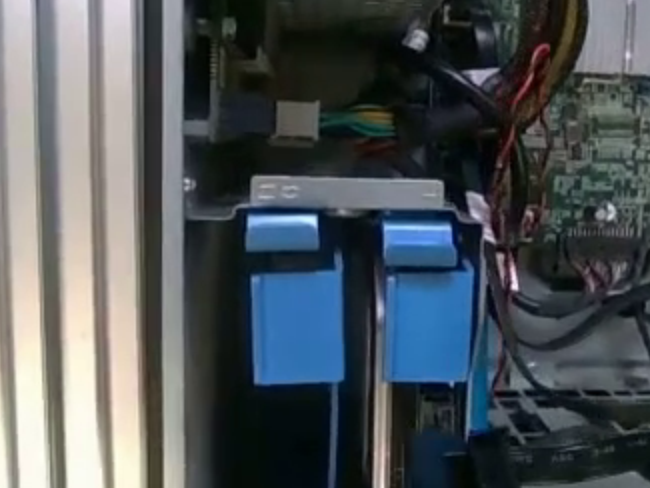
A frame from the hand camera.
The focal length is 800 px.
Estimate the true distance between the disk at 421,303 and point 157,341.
approximately 5.9 centimetres
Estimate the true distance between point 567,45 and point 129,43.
approximately 17.3 centimetres
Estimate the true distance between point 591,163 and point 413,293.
approximately 16.6 centimetres
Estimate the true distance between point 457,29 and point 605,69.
approximately 6.4 centimetres
